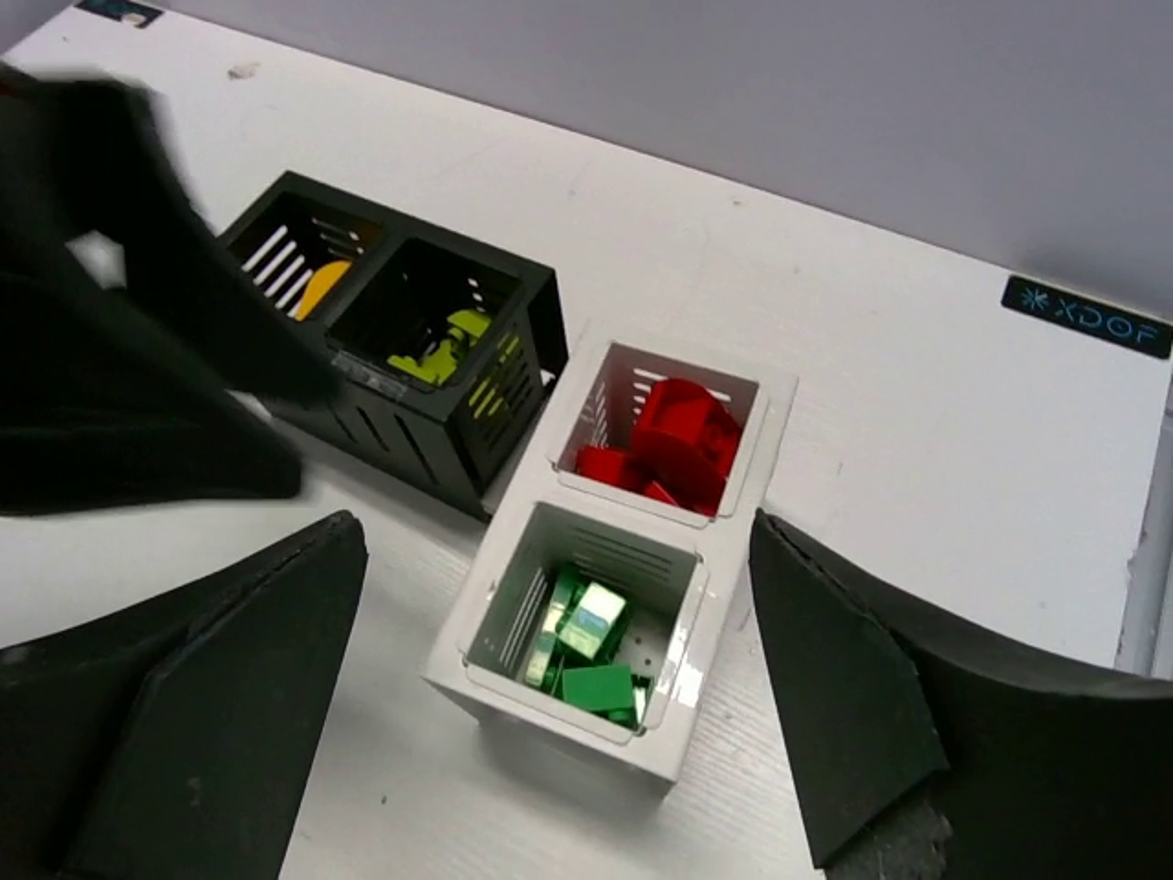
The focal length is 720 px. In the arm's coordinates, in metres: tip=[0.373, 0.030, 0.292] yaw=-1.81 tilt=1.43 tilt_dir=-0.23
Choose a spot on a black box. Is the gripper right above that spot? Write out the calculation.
Black box: pixel (446, 439)
Where the gripper would land: (596, 719)
Gap right in the picture ≈ -0.073 m
Gap up in the picture ≈ 0.124 m
Picture right, in the arm's axes = (cos(yaw), sin(yaw)) = (cos(-1.81), sin(-1.81)) = (-0.237, -0.972)
Picture up, in the arm's axes = (-sin(yaw), cos(yaw)) = (0.972, -0.237)
Move = gap right · picture right + gap up · picture up = -0.073 · (-0.237, -0.972) + 0.124 · (0.972, -0.237) = (0.138, 0.042) m
New position = tip + move = (0.373, 0.030) + (0.138, 0.042) = (0.511, 0.072) m
Length of the move = √(0.138² + 0.042²) = 0.144 m
Lined up (within 0.02 m)? 0.144 ≥ 0.02, so no
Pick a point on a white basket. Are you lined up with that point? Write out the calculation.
White basket: pixel (669, 558)
Where the gripper would land: (596, 719)
Gap right in the picture ≈ 0.033 m
Gap up in the picture ≈ 0.059 m
Picture right, in the arm's axes = (cos(yaw), sin(yaw)) = (cos(-1.81), sin(-1.81)) = (-0.237, -0.972)
Picture up, in the arm's axes = (-sin(yaw), cos(yaw)) = (0.972, -0.237)
Move = gap right · picture right + gap up · picture up = 0.033 · (-0.237, -0.972) + 0.059 · (0.972, -0.237) = (0.050, -0.046) m
New position = tip + move = (0.373, 0.030) + (0.050, -0.046) = (0.423, -0.016) m
Length of the move = √(0.050² + (-0.046)²) = 0.068 m
Lined up (within 0.02 m)? 0.068 ≥ 0.02, so no
